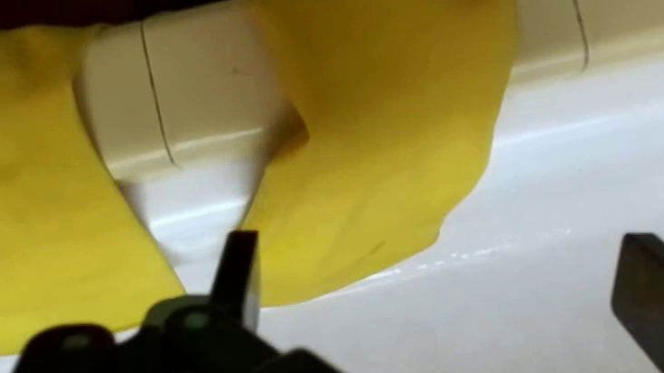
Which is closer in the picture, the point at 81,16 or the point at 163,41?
the point at 163,41

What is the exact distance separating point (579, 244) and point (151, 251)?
0.887 feet

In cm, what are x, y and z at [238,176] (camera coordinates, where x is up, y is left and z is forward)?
(0.4, 3.6, 25.4)

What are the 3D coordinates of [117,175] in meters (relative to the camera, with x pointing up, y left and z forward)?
(0.004, 0.078, 0.239)

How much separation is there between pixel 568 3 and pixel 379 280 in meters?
0.223

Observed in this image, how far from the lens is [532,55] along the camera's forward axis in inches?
9.32

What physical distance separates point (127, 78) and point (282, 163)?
2.54 inches

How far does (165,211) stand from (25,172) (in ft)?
0.182

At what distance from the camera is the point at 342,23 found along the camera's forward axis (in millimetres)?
218

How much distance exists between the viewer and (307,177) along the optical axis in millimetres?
233

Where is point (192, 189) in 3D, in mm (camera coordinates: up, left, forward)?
(-1, 54, 256)

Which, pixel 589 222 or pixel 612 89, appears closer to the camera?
pixel 612 89

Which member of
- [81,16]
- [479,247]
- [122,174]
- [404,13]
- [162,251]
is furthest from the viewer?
[81,16]

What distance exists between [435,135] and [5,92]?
0.500 ft

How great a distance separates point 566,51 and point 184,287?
192 mm

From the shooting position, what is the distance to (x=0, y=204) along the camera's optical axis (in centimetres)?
23.4

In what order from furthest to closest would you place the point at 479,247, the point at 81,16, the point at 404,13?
the point at 81,16 → the point at 479,247 → the point at 404,13

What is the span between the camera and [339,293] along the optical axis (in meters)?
0.414

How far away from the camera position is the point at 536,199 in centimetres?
40.7

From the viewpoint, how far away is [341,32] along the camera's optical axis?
0.715ft

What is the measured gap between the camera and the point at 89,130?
0.233 m

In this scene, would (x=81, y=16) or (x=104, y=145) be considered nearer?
(x=104, y=145)

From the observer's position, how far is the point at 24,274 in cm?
25.8
